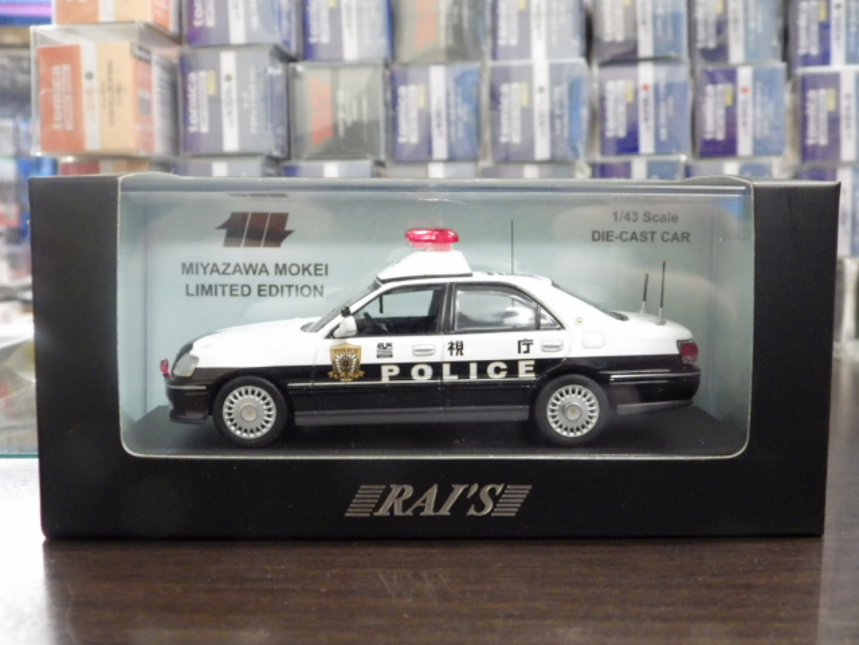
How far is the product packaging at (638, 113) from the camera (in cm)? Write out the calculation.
Edges: (648, 60), (647, 154)
Real size ≈ 4.5 cm
Apparent size = √((648 - 647)² + (154 - 60)²) = 94 px
Focal length ≈ 1020 px
Distance = focal length × real size / apparent size = 1020 × 4.5 / 94 = 48.8 cm
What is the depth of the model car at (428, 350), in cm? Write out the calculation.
Edges: (160, 367), (699, 367)
Real size ≈ 11.7 cm
Apparent size = 699 - 160 = 539 px
Distance = focal length × real size / apparent size = 1020 × 11.7 / 539 = 22.1 cm
